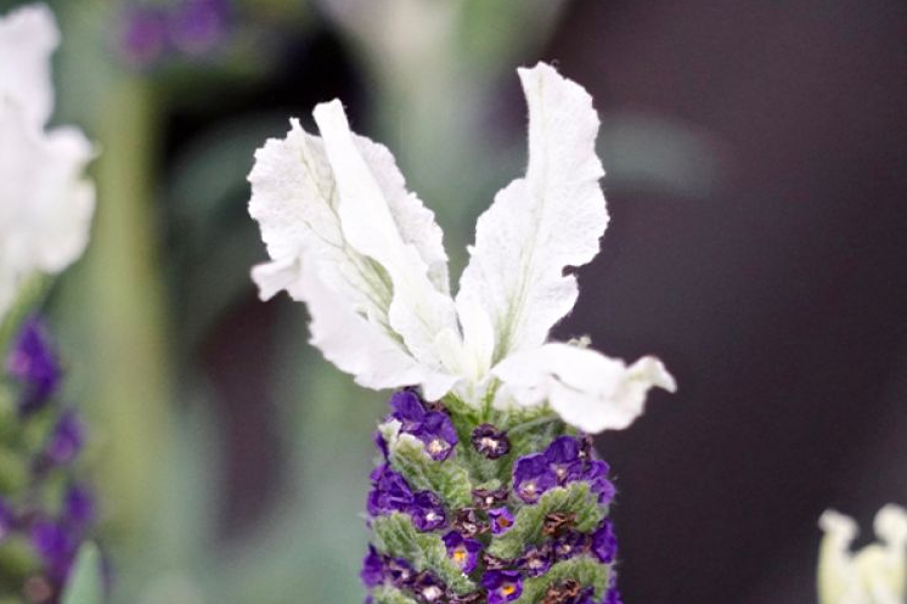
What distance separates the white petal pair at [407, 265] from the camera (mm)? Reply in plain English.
The white petal pair at [407, 265] is at a depth of 150 millimeters.

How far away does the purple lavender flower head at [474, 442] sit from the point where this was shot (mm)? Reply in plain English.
Seen from the camera, the purple lavender flower head at [474, 442] lies at a depth of 150 millimeters.

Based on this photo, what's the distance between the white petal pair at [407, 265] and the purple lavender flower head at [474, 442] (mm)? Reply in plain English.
The distance from the white petal pair at [407, 265] to the purple lavender flower head at [474, 442] is 10 millimeters.

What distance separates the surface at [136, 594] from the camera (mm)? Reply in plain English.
In camera coordinates, the surface at [136, 594] has a depth of 258 millimeters.

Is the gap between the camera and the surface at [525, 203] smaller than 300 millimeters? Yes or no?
yes

